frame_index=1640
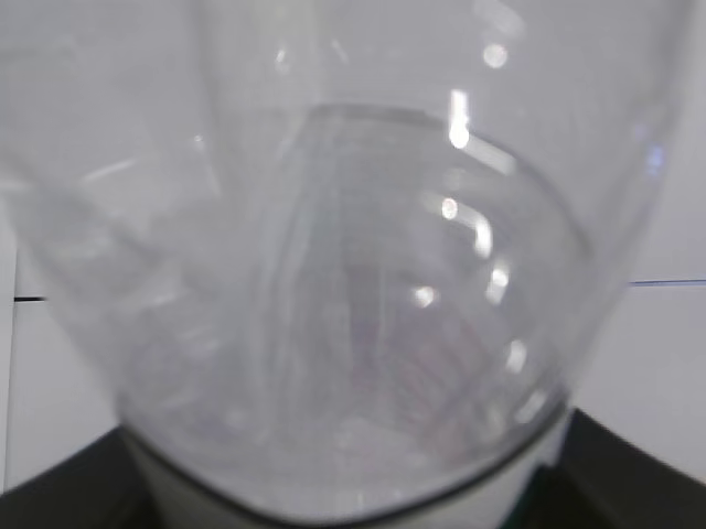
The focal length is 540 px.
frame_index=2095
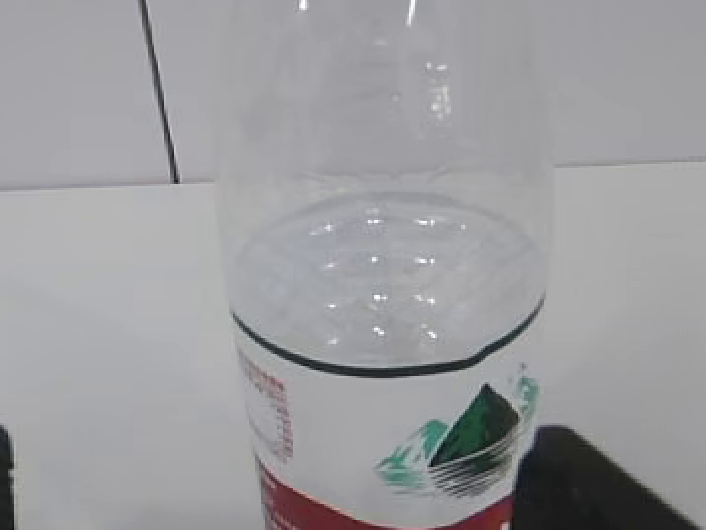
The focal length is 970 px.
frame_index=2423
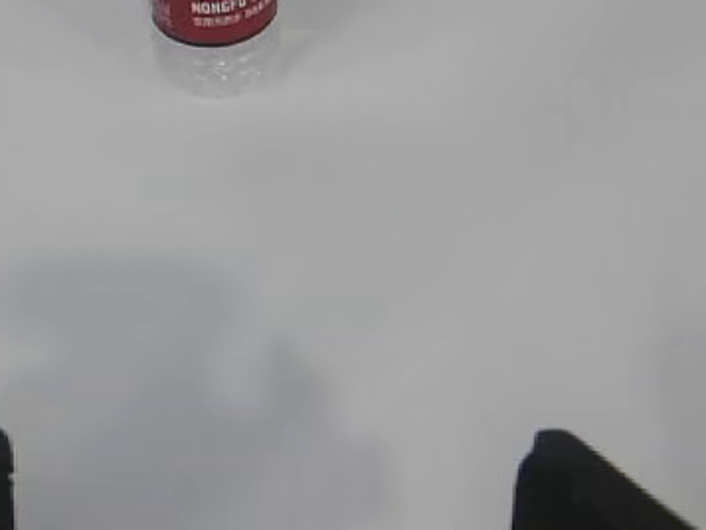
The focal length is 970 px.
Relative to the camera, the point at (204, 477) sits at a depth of 372 mm.
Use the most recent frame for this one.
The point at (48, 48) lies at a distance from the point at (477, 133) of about 240 mm.
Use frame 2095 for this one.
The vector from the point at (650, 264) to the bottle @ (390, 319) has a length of 281 mm.
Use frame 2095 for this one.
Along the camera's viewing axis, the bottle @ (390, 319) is 172 mm out.
